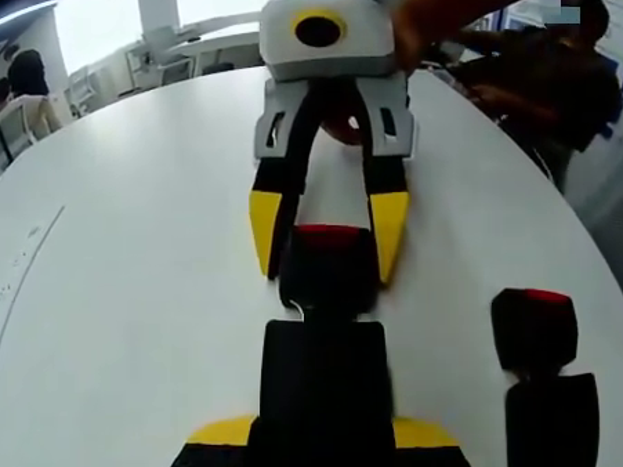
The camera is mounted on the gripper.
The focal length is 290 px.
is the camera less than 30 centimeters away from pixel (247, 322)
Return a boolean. True
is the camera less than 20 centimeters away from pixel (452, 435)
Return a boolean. True
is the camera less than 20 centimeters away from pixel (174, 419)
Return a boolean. True
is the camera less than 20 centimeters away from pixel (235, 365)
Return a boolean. True
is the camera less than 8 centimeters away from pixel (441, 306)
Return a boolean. False
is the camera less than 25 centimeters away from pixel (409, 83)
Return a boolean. False
